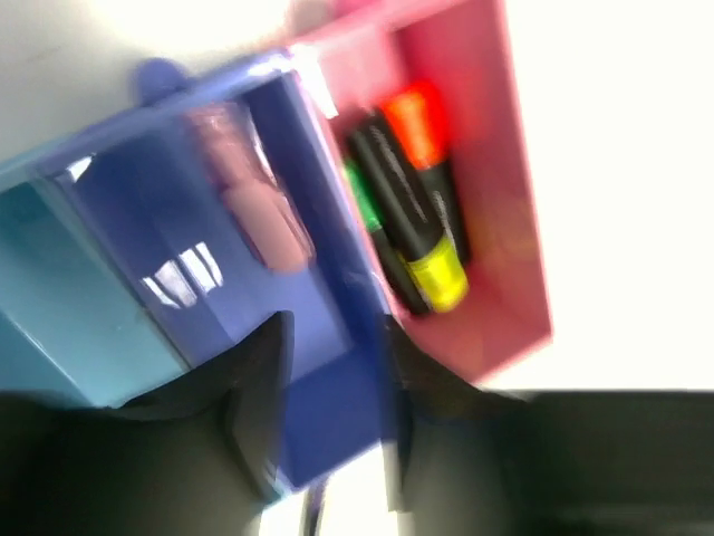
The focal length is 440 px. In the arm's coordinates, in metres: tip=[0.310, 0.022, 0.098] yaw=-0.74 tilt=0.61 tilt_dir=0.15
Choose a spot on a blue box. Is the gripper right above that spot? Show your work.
Blue box: at (325, 269)
Spot straight below the gripper: (279, 252)
Offset right in the picture ≈ 0.026 m
Offset up in the picture ≈ -0.018 m
Picture right, in the arm's axes = (cos(yaw), sin(yaw)) = (cos(-0.74), sin(-0.74)) = (0.738, -0.674)
Picture up, in the arm's axes = (-sin(yaw), cos(yaw)) = (0.674, 0.738)
Move = offset right × picture right + offset up × picture up = 0.026 × (0.738, -0.674) + (-0.018) × (0.674, 0.738) = (0.007, -0.031) m
Target = tip + move = (0.310, 0.022) + (0.007, -0.031) = (0.317, -0.009) m
Length of the move = √(0.007² + (-0.031)²) = 0.032 m
Lined up (within 0.02 m)? 0.032 ≥ 0.02, so no
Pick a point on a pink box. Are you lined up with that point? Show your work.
Pink box: at (508, 223)
Spot straight below the gripper: (279, 252)
Offset right in the picture ≈ 0.097 m
Offset up in the picture ≈ 0.014 m
Picture right, in the arm's axes = (cos(yaw), sin(yaw)) = (cos(-0.74), sin(-0.74)) = (0.738, -0.674)
Picture up, in the arm's axes = (-sin(yaw), cos(yaw)) = (0.674, 0.738)
Move = offset right × picture right + offset up × picture up = 0.097 × (0.738, -0.674) + 0.014 × (0.674, 0.738) = (0.081, -0.055) m
Target = tip + move = (0.310, 0.022) + (0.081, -0.055) = (0.391, -0.033) m
Length of the move = √(0.081² + (-0.055)²) = 0.098 m
Lined up (within 0.02 m)? 0.098 ≥ 0.02, so no
